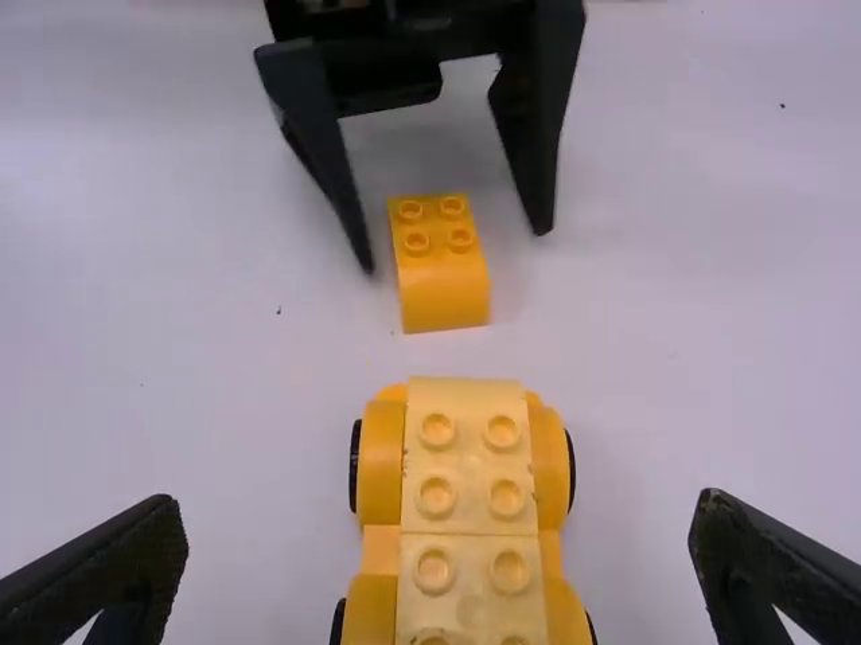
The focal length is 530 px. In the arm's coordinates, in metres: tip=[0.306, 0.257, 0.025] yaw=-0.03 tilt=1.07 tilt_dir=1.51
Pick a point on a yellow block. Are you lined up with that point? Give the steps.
Yellow block: pixel (444, 281)
Where the gripper would land if lowered vertically: (429, 554)
Error right in the picture ≈ 0.006 m
Error up in the picture ≈ 0.094 m
Picture right, in the arm's axes = (cos(yaw), sin(yaw)) = (cos(-0.03), sin(-0.03)) = (1.000, -0.030)
Picture up, in the arm's axes = (-sin(yaw), cos(yaw)) = (0.030, 1.000)
Move = error right × picture right + error up × picture up = 0.006 × (1.000, -0.030) + 0.094 × (0.030, 1.000) = (0.009, 0.094) m
Target = tip + move = (0.306, 0.257) + (0.009, 0.094) = (0.315, 0.351) m
Length of the move = √(0.009² + 0.094²) = 0.094 m
Lined up (within 0.02 m)? 0.094 ≥ 0.02, so no
